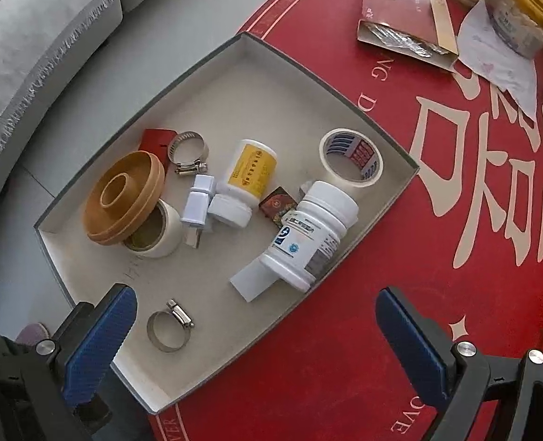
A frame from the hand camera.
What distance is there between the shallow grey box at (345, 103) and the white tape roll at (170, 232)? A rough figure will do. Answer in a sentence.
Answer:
The direct distance between the shallow grey box at (345, 103) and the white tape roll at (170, 232) works out to 177 mm.
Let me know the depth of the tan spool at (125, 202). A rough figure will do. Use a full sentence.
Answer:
The camera's distance to the tan spool at (125, 202) comes out to 192 mm.
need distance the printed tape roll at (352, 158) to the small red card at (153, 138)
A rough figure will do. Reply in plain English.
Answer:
Straight-line distance, the printed tape roll at (352, 158) to the small red card at (153, 138): 180 mm.
